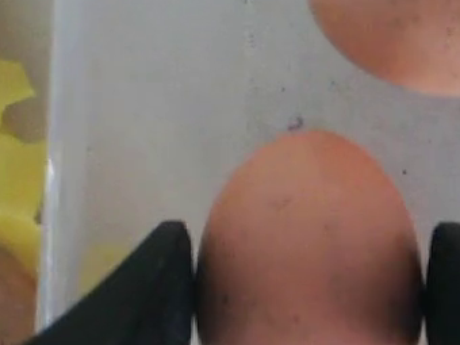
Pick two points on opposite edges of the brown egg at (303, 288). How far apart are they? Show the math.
Physical size ≈ 3.8 cm
Endpoints: (198, 288), (421, 288)
Size in pixels = 421 − 198 = 223 px
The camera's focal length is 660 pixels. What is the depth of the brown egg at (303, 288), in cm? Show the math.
Depth = focal length × physical size ÷ size in pixels = 660 × 3.8 ÷ 223 = 11.2 cm
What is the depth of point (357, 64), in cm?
12.6
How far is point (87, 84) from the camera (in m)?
0.17
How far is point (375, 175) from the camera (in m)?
0.12
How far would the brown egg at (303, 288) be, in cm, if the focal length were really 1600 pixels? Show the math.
Depth = focal length × physical size ÷ size in pixels = 1600 × 3.8 ÷ 223 = 27.3 cm
